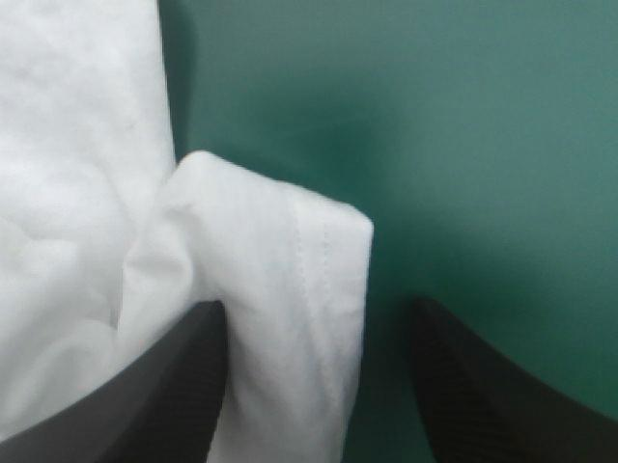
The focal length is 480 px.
**Estimate the distance from the camera to the stitched hem seen at 309,261.**
Roughly 0.116 m.

**distance from camera to the point at 431,189?**
Approximately 0.114 m.

**How far away does the point at 389,98 sit from the point where this was shot?**
Roughly 0.110 m from the viewpoint.

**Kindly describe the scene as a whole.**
A rumpled white cloth occupies the left and lower centre of the view, with a stitched hem along its folded edge. A plain dark green surface fills the remainder of the background. Two dark gripper fingers, out of focus, extend in from the bottom of the image.

**So how far is the stitched hem seen at 309,261 from the point at 44,95?**
Somewhere around 0.075 m.

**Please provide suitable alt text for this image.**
A close view of crumpled white cloth on a green surface, with two dark, blurred gripper fingers in the foreground.

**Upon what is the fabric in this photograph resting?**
A dark green surface.

